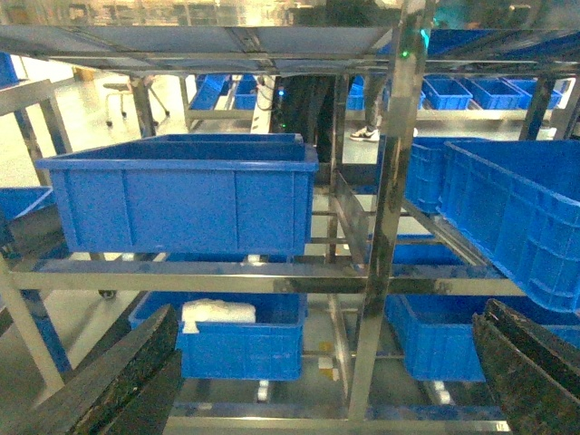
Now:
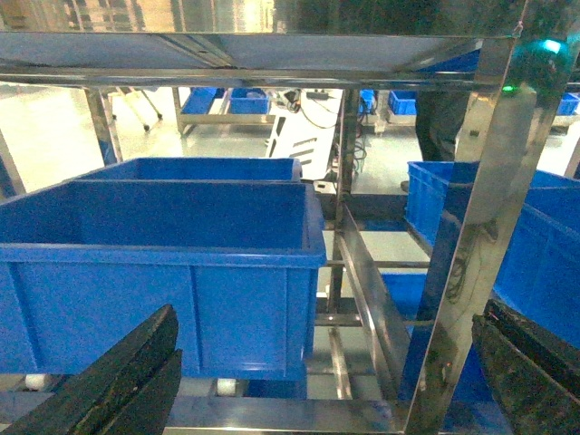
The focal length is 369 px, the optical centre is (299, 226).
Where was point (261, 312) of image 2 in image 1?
[277, 203]
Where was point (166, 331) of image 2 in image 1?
on the gripper
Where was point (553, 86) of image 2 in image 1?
[422, 49]
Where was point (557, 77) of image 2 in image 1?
[423, 48]
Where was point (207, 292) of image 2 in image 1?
[244, 189]
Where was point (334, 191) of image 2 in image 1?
[329, 162]
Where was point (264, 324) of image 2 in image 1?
[279, 212]
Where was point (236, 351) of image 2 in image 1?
[261, 232]
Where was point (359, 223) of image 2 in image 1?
[349, 184]
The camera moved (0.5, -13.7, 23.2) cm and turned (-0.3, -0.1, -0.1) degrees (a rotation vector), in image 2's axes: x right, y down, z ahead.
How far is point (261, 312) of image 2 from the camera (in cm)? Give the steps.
Same point in image 1: (277, 203)
Lens distortion: small
With the camera's turn undone = (277, 203) rotated by (0.3, 0.1, 0.1) degrees = (278, 201)
Shift in y = 201 - 312 = -111 px
Pixels from centre = 201 - 226 = -25 px
Depth = (focal length * move down - pixels from centre * move ahead) / shift = (369 * (-13.7) - (-25) * 23.2) / (-111) = (-5055.3 - (-580)) / (-111) = -4475.3 / (-111) = 40.3 cm
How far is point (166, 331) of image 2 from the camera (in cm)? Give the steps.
Same point in image 1: it moves with the camera, so can't triangulate
Depth ~ 9.2 cm
